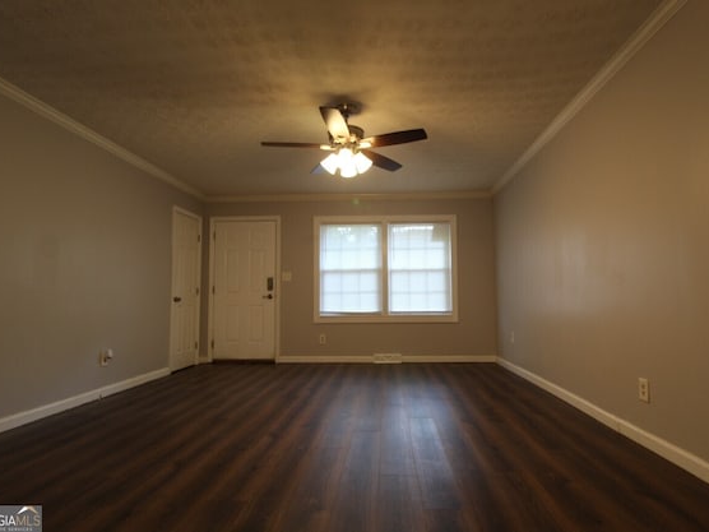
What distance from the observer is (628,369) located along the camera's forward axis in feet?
7.52

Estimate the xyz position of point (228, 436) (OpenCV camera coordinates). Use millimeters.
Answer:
(-816, 1116, 2497)

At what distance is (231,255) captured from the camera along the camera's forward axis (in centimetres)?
552

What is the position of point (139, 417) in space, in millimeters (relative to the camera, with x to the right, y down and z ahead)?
(-1628, 1154, 2939)

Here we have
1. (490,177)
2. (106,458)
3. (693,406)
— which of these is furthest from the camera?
(490,177)

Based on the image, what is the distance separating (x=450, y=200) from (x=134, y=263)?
13.1ft

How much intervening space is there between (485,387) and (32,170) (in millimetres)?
4259

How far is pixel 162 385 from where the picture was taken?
4.00 meters

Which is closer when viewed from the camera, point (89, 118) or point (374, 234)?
point (89, 118)

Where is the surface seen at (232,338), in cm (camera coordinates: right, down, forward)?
(-172, 103, 543)

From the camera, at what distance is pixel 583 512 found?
5.00 feet

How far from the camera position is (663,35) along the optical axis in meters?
1.94

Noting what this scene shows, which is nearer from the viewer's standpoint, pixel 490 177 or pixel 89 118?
pixel 89 118

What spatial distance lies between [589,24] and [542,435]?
2449 millimetres

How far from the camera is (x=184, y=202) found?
5076 mm

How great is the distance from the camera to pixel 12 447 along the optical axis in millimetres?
2385

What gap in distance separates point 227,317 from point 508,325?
12.6ft

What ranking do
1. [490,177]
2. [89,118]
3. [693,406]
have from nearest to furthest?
[693,406], [89,118], [490,177]

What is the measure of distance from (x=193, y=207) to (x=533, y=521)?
515 cm

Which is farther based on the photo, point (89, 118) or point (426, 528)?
point (89, 118)

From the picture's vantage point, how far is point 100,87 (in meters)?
2.75

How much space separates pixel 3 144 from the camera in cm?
273

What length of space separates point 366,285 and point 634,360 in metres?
3.50
